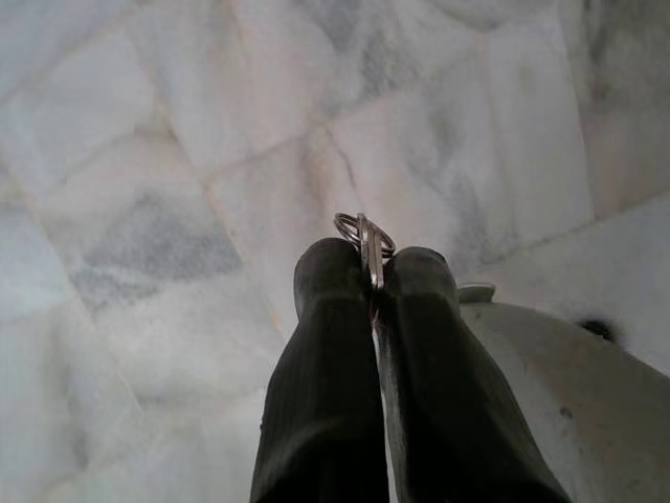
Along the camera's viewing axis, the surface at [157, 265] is 655 mm out.
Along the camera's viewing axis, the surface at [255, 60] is 627 mm out.
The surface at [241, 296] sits 652 mm from the camera.
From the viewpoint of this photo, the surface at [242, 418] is 668 mm away.
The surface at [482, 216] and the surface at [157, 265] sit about 501 mm from each other.
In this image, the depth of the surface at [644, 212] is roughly 616 mm.
